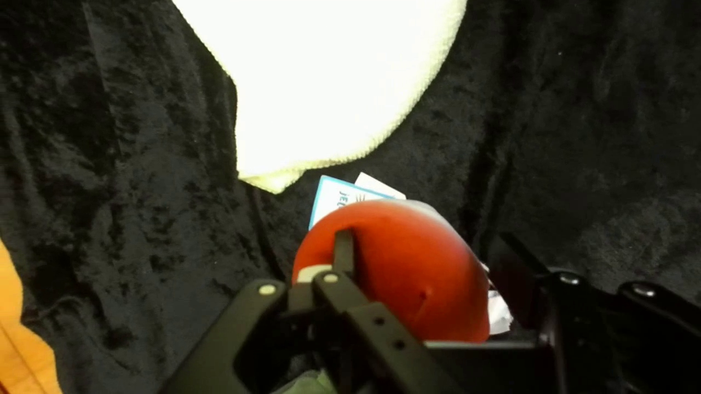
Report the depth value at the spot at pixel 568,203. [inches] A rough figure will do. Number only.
8
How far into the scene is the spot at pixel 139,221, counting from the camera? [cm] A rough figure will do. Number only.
23
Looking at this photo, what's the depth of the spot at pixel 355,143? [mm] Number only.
193
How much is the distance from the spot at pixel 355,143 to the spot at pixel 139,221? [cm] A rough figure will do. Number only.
13
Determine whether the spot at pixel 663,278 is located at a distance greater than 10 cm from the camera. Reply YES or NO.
YES
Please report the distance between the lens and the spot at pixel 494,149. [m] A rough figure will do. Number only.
0.19
